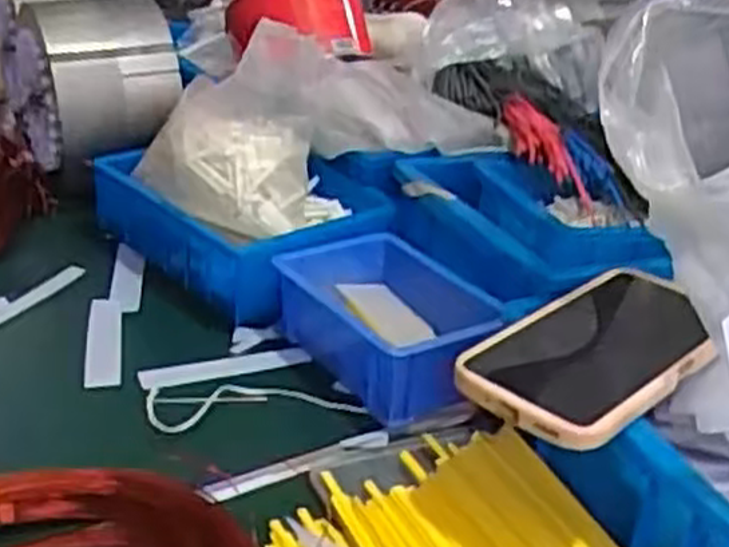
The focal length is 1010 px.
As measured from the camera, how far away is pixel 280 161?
720 millimetres

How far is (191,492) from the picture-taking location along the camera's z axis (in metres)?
0.493

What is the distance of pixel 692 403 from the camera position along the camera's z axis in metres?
0.527

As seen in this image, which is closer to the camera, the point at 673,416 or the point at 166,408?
the point at 673,416

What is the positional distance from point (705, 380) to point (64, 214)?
0.523 m

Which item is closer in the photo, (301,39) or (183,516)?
(183,516)

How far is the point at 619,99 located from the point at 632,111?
11mm

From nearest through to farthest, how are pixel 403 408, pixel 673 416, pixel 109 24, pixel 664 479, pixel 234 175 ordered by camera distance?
pixel 664 479, pixel 673 416, pixel 403 408, pixel 234 175, pixel 109 24

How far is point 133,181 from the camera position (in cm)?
74.5

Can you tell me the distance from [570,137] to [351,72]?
17.3 cm

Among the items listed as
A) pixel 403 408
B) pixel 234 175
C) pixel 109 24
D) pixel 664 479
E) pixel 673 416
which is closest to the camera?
pixel 664 479

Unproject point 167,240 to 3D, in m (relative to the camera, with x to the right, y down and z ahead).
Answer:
(-0.151, -0.026, 0.774)

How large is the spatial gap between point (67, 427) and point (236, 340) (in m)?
0.125

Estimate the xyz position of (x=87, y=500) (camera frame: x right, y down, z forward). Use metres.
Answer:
(-0.137, 0.112, 0.494)

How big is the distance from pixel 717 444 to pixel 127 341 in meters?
0.376

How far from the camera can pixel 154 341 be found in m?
0.673

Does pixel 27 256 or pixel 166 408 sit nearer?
pixel 166 408

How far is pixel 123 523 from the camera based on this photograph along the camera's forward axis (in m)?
0.497

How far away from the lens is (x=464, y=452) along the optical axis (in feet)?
1.851

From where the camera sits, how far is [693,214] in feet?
1.607

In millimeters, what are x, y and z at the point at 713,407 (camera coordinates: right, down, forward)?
(179, 69, 524)

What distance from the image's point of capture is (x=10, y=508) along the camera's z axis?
1.608 ft

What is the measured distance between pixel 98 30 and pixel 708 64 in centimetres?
46.2
